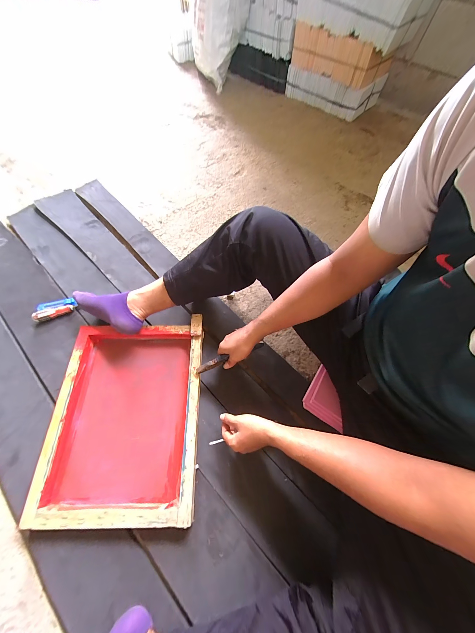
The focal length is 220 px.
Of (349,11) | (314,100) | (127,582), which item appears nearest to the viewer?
(127,582)

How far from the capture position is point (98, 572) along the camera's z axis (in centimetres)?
43.6

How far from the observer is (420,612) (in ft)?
1.044

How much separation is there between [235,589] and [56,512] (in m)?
0.406

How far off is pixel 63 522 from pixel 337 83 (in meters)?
1.917

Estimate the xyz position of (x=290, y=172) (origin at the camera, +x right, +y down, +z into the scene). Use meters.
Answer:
(0.244, -0.662, 1.005)

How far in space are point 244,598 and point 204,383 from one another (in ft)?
1.393

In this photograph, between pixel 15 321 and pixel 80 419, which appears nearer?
pixel 80 419

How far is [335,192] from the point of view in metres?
0.969

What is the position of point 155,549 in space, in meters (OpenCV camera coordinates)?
(-0.170, 0.481, 0.449)

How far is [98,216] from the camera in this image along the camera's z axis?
2.913 ft

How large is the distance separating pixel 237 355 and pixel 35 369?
1.875 feet

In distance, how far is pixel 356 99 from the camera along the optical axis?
109.0 centimetres

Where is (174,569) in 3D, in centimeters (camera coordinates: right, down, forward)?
(-12.8, 51.1, 44.0)

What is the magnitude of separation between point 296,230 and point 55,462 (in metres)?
0.792

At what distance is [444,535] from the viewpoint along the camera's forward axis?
25.0 centimetres

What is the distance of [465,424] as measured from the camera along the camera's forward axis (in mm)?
247

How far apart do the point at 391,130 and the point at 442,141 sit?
1.673m

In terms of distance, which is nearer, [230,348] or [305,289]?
[305,289]

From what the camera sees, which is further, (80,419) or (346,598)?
(80,419)

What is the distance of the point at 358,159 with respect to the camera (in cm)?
107.8

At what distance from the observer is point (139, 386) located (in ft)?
1.989

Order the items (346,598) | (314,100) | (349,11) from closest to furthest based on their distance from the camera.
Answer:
(346,598) → (349,11) → (314,100)
